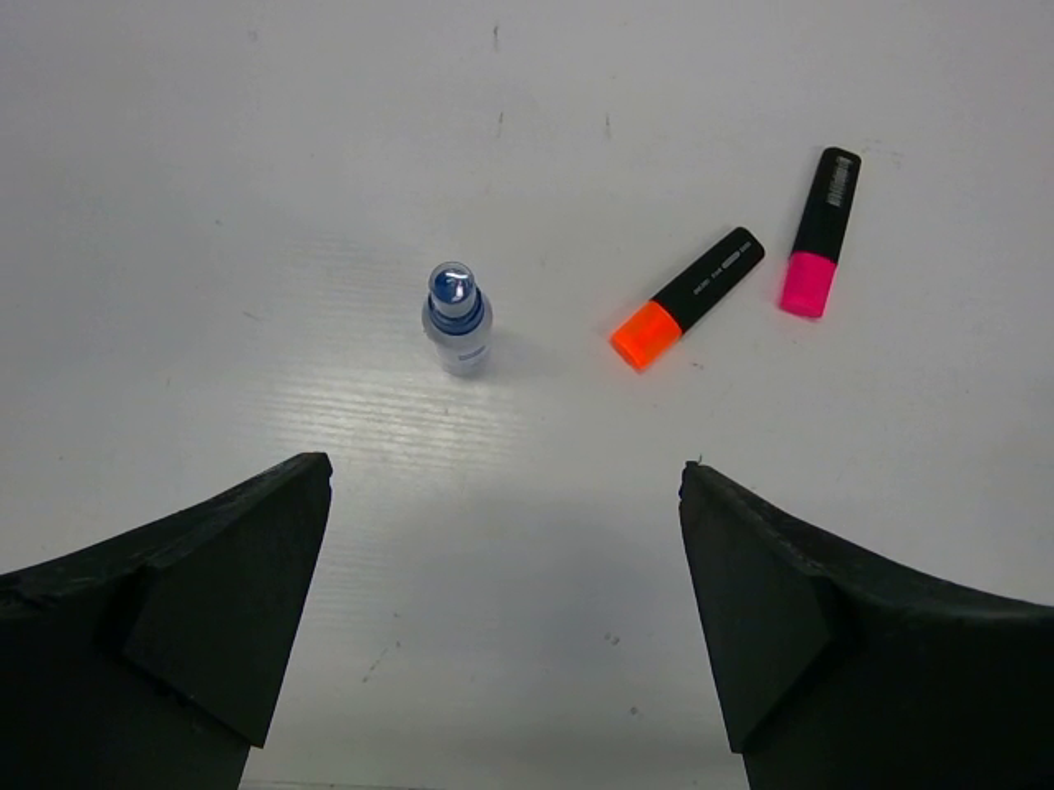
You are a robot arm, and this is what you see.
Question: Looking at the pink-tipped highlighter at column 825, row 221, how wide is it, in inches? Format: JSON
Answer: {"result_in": 1.0}

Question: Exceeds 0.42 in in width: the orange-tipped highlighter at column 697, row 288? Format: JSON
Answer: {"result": true}

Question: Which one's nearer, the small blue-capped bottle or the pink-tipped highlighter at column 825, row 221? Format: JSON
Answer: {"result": "small blue-capped bottle"}

